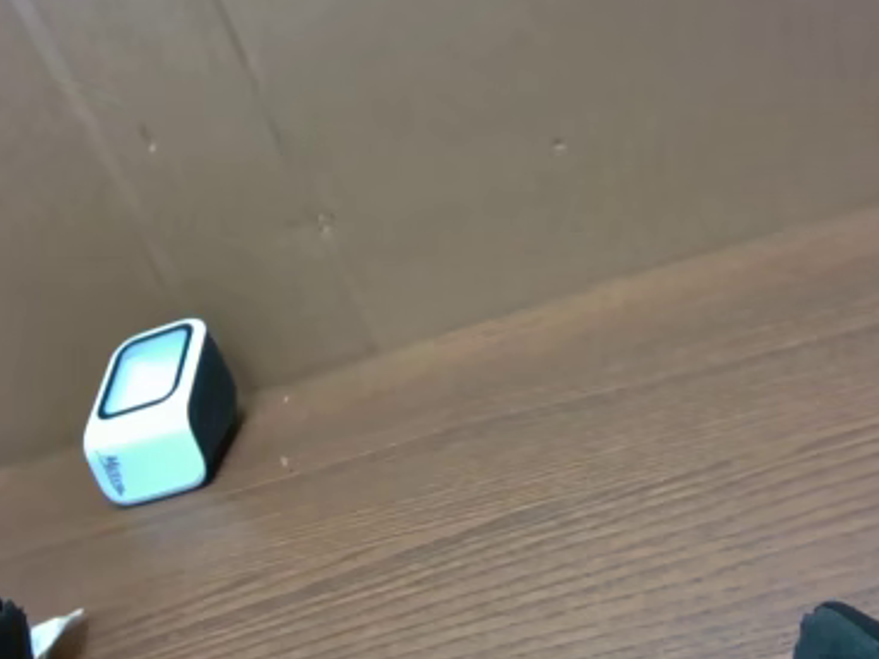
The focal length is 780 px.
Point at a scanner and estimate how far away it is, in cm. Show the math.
Position in the image: (159, 413)
Endpoints: (85, 438), (234, 388)
Span in pixels = √((234 - 85)² + (438 - 388)²) = 157 px
Physical span ≈ 11.7 cm
Distance from the camera = focal length × physical span / span in pixels = 780 × 11.7 / 157 = 58.1 cm
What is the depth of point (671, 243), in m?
0.600
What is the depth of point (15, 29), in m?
0.571
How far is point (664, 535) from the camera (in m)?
0.356
